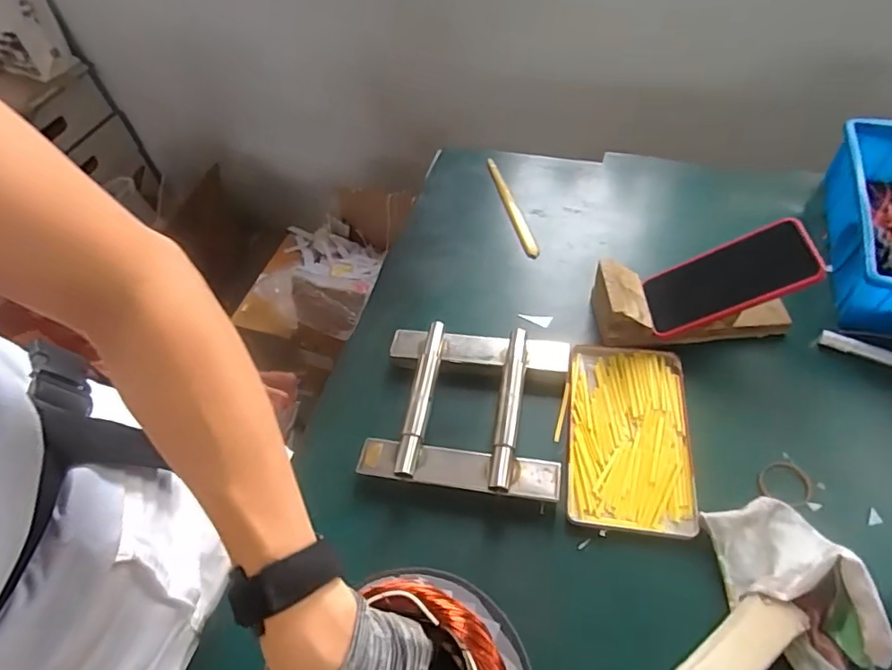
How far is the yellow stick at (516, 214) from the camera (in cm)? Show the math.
Edges: (487, 158), (536, 258)
Actual size ≈ 15.8 cm
Size in the image = √((536 - 487)² + (258 - 158)²) = 111 px
Focal length ≈ 530 px
Distance from the camera = focal length × actual size / size in the image = 530 × 15.8 / 111 = 75.4 cm
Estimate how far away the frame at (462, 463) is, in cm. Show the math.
Edges: (363, 444), (561, 474)
Actual size ≈ 20.8 cm
Size in the image = √((561 - 363)² + (474 - 444)²) = 200 px
Distance from the camera = focal length × actual size / size in the image = 530 × 20.8 / 200 = 55.1 cm
